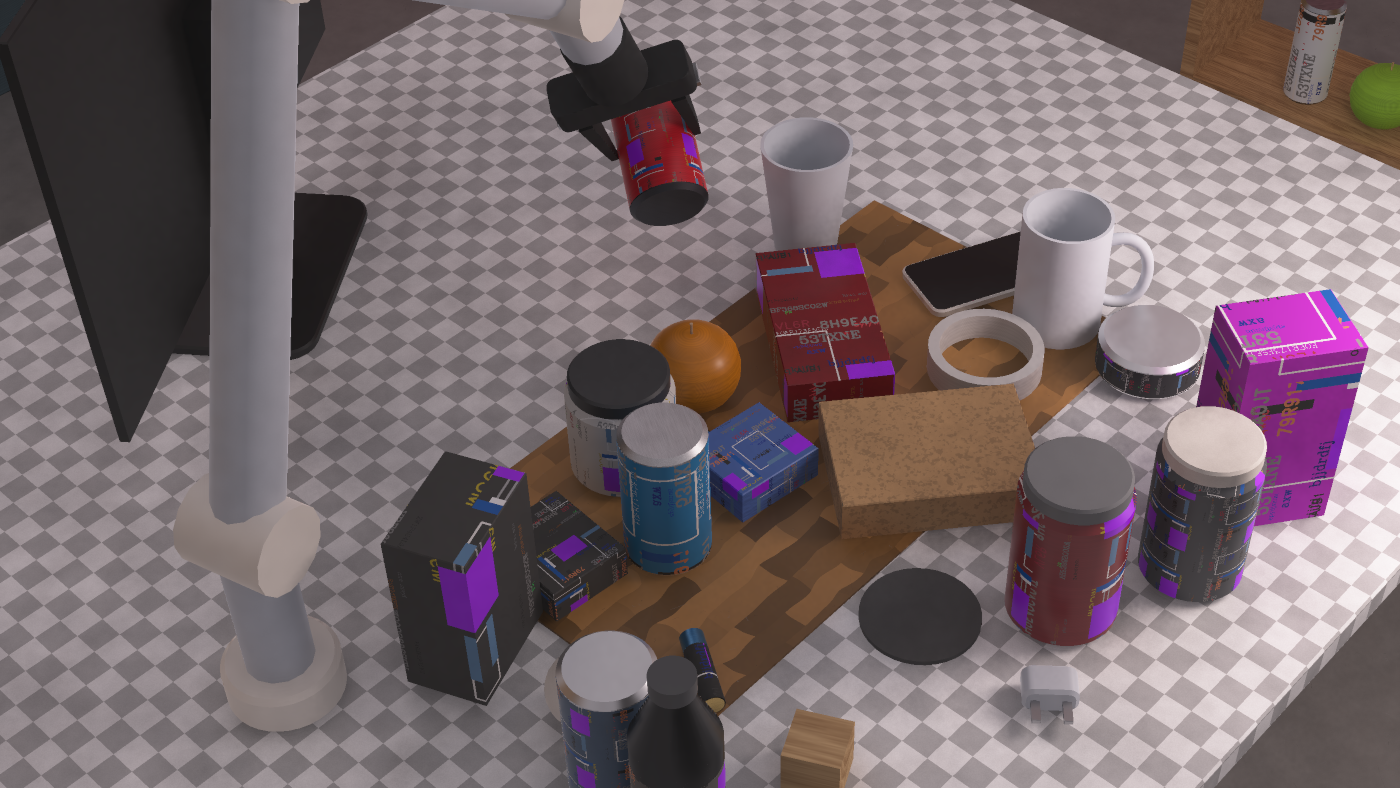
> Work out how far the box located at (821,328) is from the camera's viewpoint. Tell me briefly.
About 5.4 feet from the camera.
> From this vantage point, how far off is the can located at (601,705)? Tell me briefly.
It's roughly 4.1 feet from the lens.
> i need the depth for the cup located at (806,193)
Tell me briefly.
I'd say 5.6 feet.
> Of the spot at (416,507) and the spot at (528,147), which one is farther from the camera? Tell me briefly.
The spot at (528,147) is the farther one.
